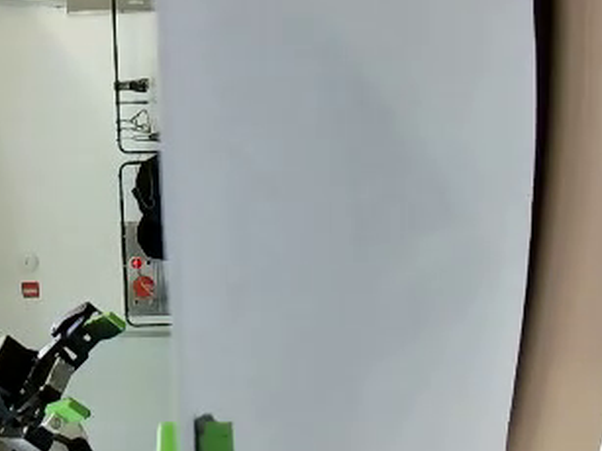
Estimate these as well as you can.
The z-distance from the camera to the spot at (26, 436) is 0.60m.
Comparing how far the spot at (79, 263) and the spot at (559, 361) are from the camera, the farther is the spot at (79, 263).
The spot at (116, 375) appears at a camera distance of 4.48m.
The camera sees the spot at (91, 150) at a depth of 4.12m.
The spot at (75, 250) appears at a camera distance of 4.29m.
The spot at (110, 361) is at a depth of 4.45m.
